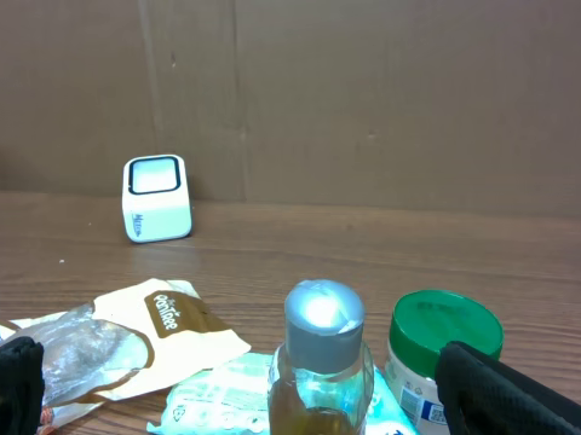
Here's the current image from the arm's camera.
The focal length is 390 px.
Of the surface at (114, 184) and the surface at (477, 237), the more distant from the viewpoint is the surface at (114, 184).
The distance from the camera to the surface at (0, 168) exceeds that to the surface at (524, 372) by 369 millimeters.
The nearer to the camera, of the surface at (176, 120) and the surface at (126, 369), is the surface at (126, 369).
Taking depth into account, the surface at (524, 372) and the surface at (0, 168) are 867 millimeters apart.
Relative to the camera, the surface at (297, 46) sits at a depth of 539 millimeters.
